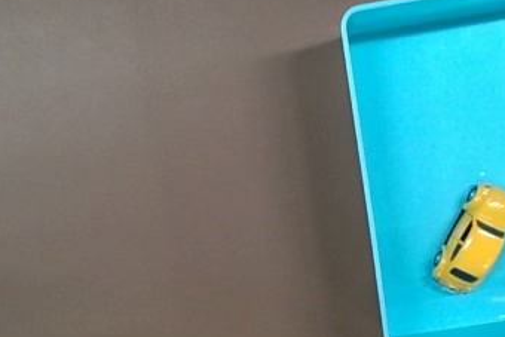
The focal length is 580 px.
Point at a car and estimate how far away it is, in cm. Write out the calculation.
Position in the image: (477, 238)
Endpoints: (449, 290), (502, 189)
Size in pixels = √((502 − 449)² + (290 − 189)²) = 114 px
True size ≈ 10.8 cm
Distance = focal length × true size ÷ size in pixels = 580 × 10.8 ÷ 114 = 54.9 cm
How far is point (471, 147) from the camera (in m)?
0.547
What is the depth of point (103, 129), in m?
0.551
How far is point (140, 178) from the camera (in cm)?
55.9
